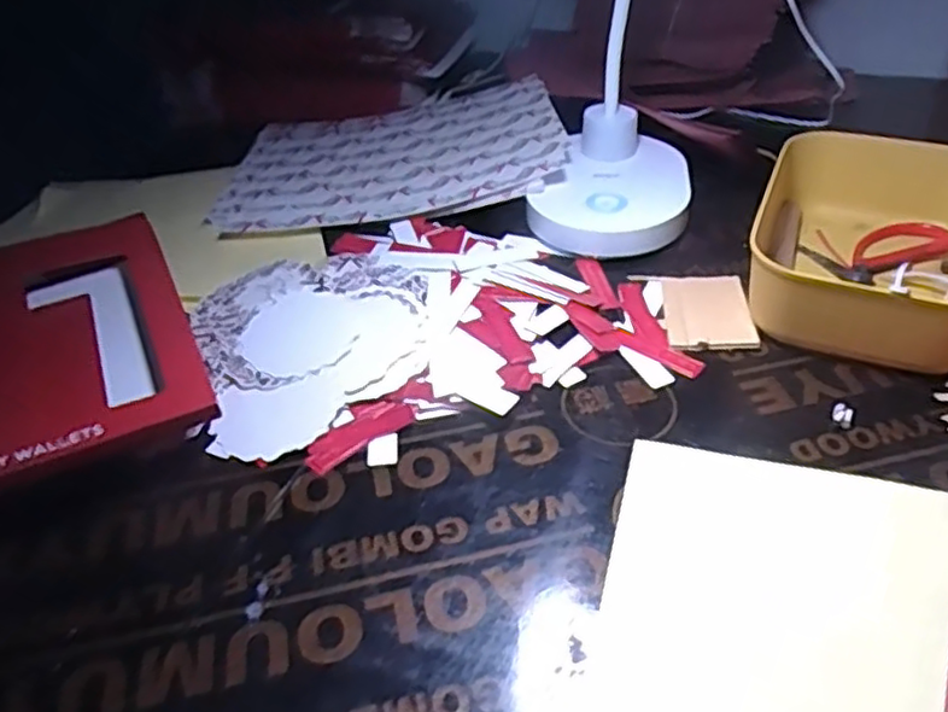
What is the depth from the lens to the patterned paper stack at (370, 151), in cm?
65.6
